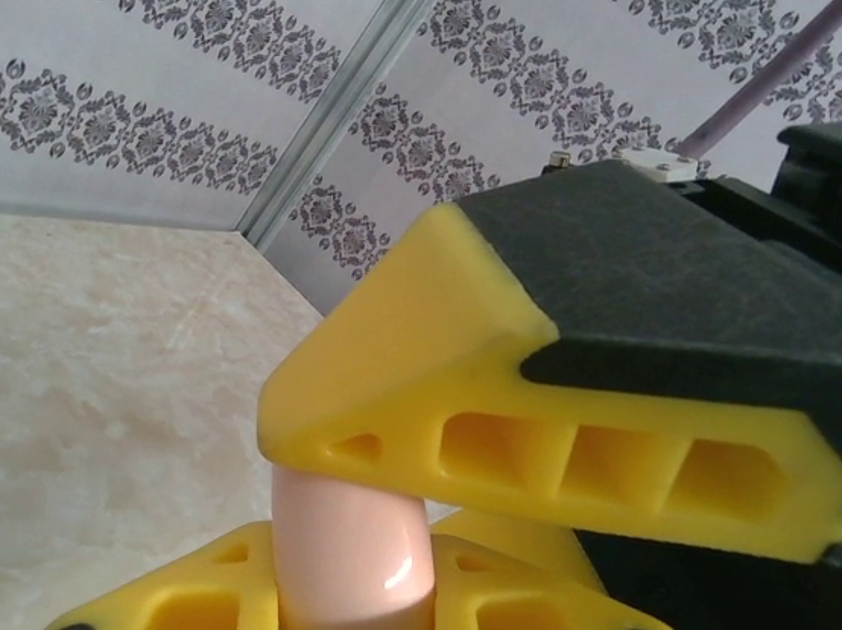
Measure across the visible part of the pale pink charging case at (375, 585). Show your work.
Actual size: about 1.8 cm
Opposite edges: (278, 585), (433, 585)
Size in pixels = 433 - 278 = 155 px
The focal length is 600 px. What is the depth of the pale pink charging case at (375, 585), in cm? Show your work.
Distance from the camera = focal length * actual size / size in pixels = 600 * 1.8 / 155 = 7.0 cm
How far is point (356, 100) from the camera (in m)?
0.71
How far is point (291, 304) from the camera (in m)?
0.66
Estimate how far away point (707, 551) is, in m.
0.11
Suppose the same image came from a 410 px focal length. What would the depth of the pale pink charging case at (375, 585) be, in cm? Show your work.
Distance from the camera = focal length * actual size / size in pixels = 410 * 1.8 / 155 = 4.8 cm
